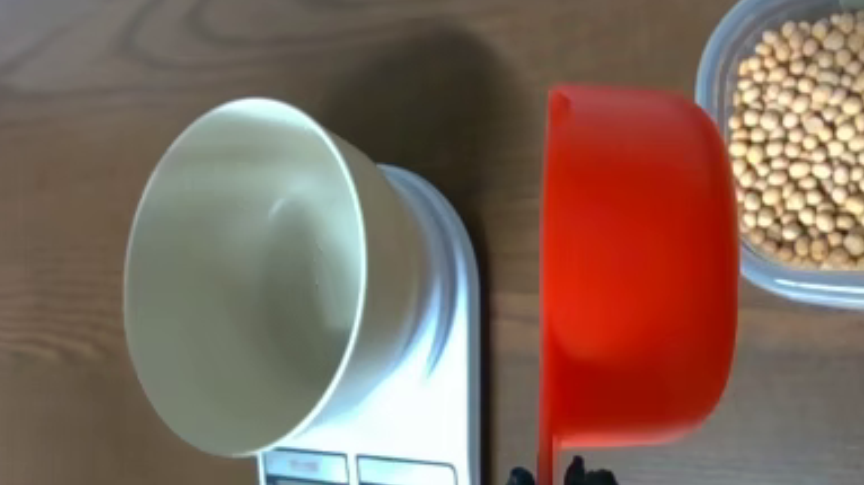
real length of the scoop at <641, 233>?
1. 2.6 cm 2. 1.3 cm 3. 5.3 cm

3. 5.3 cm

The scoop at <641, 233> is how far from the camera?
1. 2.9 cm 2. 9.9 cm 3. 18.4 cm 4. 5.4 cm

2. 9.9 cm

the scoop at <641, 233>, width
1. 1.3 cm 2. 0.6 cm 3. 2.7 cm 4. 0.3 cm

3. 2.7 cm

